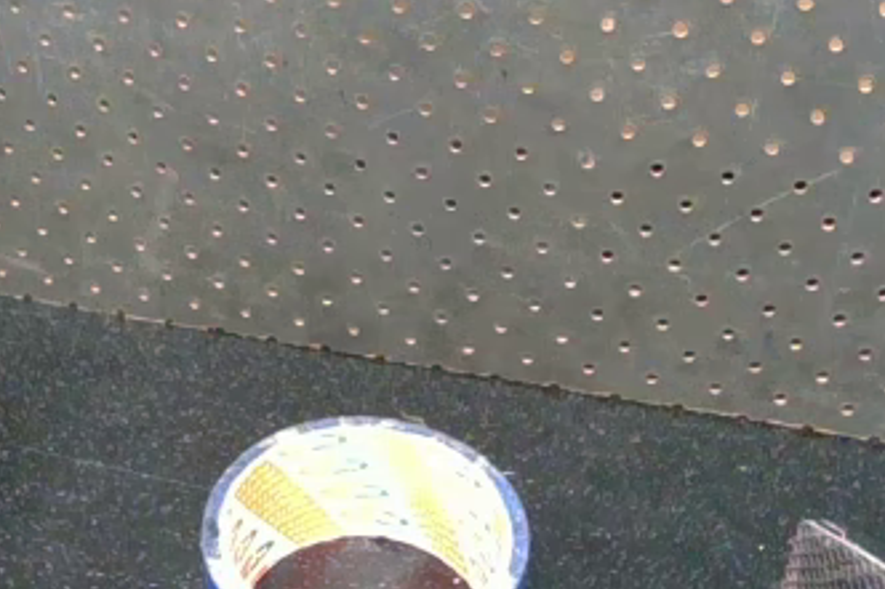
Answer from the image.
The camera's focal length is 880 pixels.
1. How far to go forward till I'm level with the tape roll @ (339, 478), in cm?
13.8
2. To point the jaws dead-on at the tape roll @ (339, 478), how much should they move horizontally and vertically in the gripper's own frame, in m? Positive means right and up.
-0.017, -0.114
